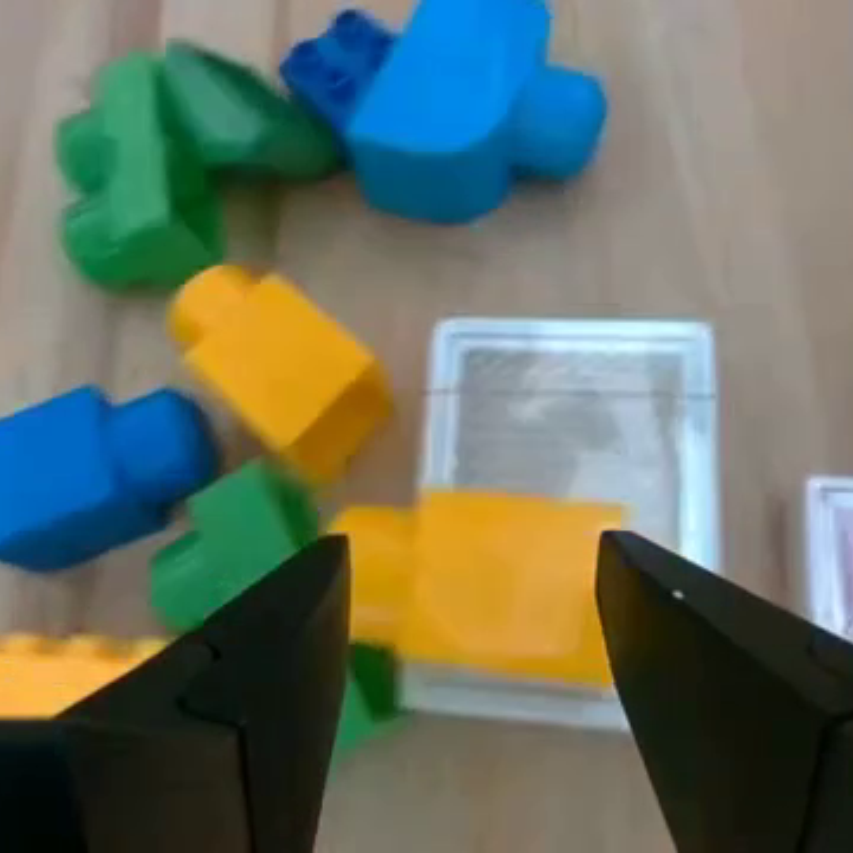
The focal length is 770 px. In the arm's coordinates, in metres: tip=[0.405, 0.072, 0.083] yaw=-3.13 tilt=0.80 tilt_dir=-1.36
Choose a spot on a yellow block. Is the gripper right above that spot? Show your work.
Yellow block: pixel (491, 581)
Where the gripper would land: (489, 601)
Error right in the picture ~ 0.000 m
Error up in the picture ~ 0.003 m
Picture right, in the arm's axes = (cos(yaw), sin(yaw)) = (cos(-3.13), sin(-3.13)) = (-1.000, -0.012)
Picture up, in the arm's axes = (-sin(yaw), cos(yaw)) = (0.012, -1.000)
Move = error right * picture right + error up * picture up = 0.000 * (-1.000, -0.012) + 0.003 * (0.012, -1.000) = (0.000, -0.003) m
New position = tip + move = (0.405, 0.072) + (0.000, -0.003) = (0.405, 0.069) m
Length of the move = sqrt(0.000**2 + (-0.003)**2) = 0.003 m
Lined up (within 0.02 m)? 0.003 < 0.02, so yes
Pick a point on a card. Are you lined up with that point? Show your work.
Card: pixel (572, 415)
Where the gripper would land: (489, 601)
Error right in the picture ~ 0.019 m
Error up in the picture ~ 0.048 m
Picture right, in the arm's axes = (cos(yaw), sin(yaw)) = (cos(-3.13), sin(-3.13)) = (-1.000, -0.012)
Picture up, in the arm's axes = (-sin(yaw), cos(yaw)) = (0.012, -1.000)
Move = error right * picture right + error up * picture up = 0.019 * (-1.000, -0.012) + 0.048 * (0.012, -1.000) = (-0.018, -0.048) m
New position = tip + move = (0.405, 0.072) + (-0.018, -0.048) = (0.387, 0.024) m
Length of the move = sqrt((-0.018)**2 + (-0.048)**2) = 0.051 m
Lined up (within 0.02 m)? 0.051 >= 0.02, so no
